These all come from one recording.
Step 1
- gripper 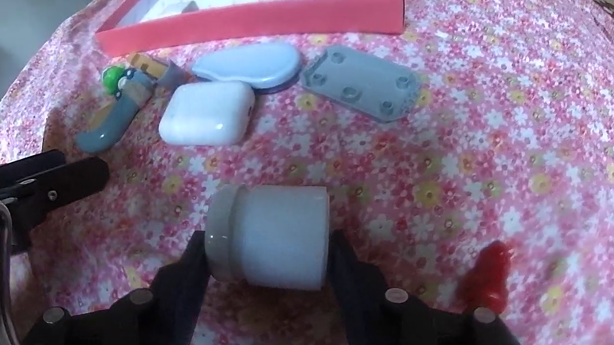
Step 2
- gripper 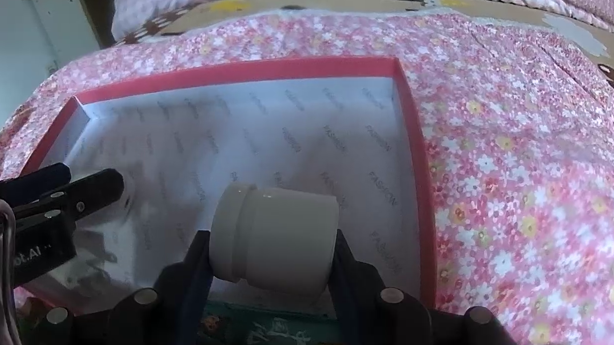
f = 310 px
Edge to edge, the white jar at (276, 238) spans 4.3 centimeters.
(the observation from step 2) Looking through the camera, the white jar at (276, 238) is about 10.0 centimeters away.
